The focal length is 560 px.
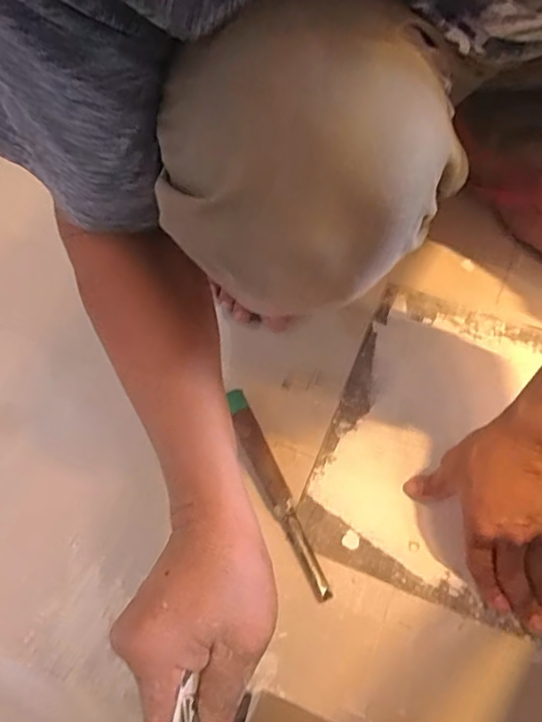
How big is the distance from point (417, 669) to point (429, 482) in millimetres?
152

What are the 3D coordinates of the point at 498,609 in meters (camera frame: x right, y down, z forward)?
(0.190, 0.207, 0.448)

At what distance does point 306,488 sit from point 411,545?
0.104 m

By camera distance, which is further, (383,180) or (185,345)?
(185,345)

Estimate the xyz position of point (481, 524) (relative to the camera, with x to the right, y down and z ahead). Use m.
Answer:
(0.160, 0.124, 0.414)

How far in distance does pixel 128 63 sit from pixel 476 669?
0.479 metres

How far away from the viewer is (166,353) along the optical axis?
1.192ft

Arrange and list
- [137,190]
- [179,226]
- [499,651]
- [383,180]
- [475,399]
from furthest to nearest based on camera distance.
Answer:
[475,399]
[499,651]
[137,190]
[179,226]
[383,180]

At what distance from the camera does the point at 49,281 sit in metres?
0.678

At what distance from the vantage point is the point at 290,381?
0.554 metres

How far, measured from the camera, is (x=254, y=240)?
24.5cm

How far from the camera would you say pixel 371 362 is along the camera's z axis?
559 millimetres

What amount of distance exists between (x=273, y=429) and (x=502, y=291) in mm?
284

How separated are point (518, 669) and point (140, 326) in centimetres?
40.0

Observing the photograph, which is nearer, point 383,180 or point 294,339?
point 383,180

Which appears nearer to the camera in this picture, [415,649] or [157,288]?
[157,288]

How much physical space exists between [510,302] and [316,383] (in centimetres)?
22.1

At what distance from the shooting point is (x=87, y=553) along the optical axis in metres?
0.491

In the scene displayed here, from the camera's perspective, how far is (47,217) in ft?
2.254

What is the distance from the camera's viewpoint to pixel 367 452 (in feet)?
1.695

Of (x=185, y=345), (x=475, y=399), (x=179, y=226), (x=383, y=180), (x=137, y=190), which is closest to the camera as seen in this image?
(x=383, y=180)

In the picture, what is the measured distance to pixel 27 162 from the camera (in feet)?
1.188

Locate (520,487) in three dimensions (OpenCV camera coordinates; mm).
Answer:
(183, 93, 400)
